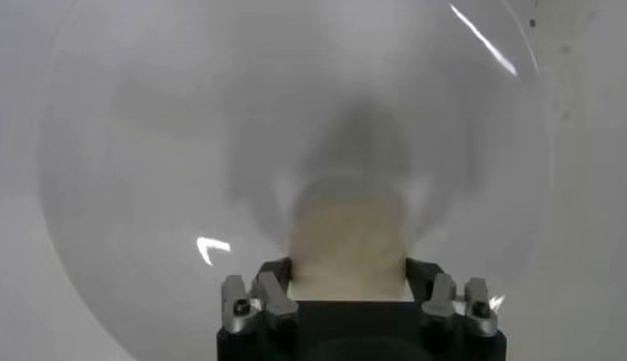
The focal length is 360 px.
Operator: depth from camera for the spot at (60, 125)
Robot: 22.0 cm
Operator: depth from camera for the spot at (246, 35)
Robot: 23.1 cm
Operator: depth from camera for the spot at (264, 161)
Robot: 23.8 cm
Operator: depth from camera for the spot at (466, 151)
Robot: 24.6 cm
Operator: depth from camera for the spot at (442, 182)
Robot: 24.7 cm
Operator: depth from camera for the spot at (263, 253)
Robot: 24.2 cm
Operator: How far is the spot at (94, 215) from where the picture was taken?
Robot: 22.8 cm
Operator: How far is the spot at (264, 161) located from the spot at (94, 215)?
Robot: 10.9 cm
